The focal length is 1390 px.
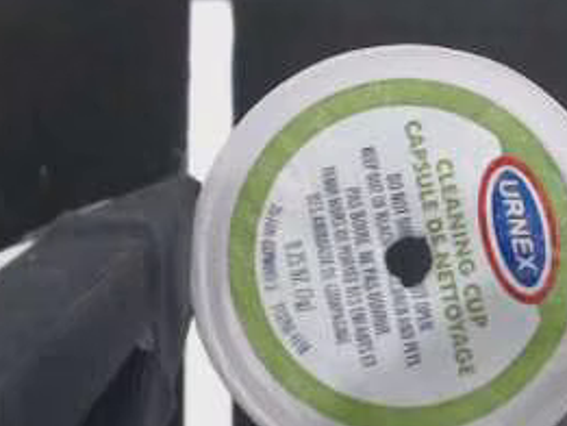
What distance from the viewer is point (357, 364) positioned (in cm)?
12.5

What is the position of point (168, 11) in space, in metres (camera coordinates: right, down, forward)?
(-0.025, -0.044, 0.306)

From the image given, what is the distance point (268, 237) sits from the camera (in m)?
0.13

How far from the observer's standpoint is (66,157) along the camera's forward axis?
0.981 ft

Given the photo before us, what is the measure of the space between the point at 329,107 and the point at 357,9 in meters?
0.18

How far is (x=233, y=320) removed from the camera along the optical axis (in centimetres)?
12.7

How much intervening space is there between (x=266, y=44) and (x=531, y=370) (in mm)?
190

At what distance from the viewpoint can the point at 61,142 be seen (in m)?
0.30

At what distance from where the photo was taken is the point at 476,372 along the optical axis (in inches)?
4.85

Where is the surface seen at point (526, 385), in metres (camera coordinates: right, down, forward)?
(0.022, 0.015, 0.123)

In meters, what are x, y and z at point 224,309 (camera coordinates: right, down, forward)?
(-0.005, 0.009, 0.128)

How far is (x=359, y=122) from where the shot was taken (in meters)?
0.13

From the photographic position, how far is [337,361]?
12.5 cm

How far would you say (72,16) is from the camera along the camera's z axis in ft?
1.01
